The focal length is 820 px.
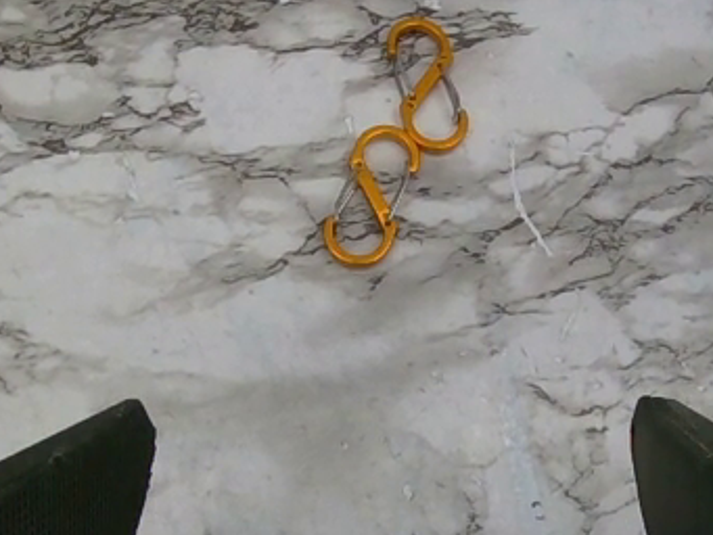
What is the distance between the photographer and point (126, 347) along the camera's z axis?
25.5 centimetres

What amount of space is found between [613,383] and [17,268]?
0.191 meters

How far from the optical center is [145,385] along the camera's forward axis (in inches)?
9.89

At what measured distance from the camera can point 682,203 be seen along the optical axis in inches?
11.09

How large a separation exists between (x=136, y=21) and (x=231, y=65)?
0.036m

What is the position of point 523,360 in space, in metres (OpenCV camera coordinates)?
(0.054, 0.030, 0.259)

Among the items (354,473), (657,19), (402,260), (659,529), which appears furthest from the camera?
(657,19)

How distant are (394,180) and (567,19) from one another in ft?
0.312

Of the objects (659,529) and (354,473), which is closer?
(659,529)

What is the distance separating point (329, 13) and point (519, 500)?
0.592 feet

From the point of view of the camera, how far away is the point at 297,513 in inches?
9.47

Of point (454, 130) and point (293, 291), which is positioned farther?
point (454, 130)

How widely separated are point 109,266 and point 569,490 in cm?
15.9

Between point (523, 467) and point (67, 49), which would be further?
point (67, 49)

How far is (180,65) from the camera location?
28.8cm

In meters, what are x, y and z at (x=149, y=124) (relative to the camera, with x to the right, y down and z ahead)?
(-0.068, -0.047, 0.280)

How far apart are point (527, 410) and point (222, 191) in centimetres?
12.1

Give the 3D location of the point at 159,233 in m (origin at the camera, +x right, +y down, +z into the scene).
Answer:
(-0.062, -0.011, 0.268)

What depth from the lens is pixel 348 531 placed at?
0.239 m

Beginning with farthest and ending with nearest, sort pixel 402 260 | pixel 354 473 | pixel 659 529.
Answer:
1. pixel 402 260
2. pixel 354 473
3. pixel 659 529

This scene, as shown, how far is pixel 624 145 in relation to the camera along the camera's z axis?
0.946 feet

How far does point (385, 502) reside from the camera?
0.796ft

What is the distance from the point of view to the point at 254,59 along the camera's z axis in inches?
11.45
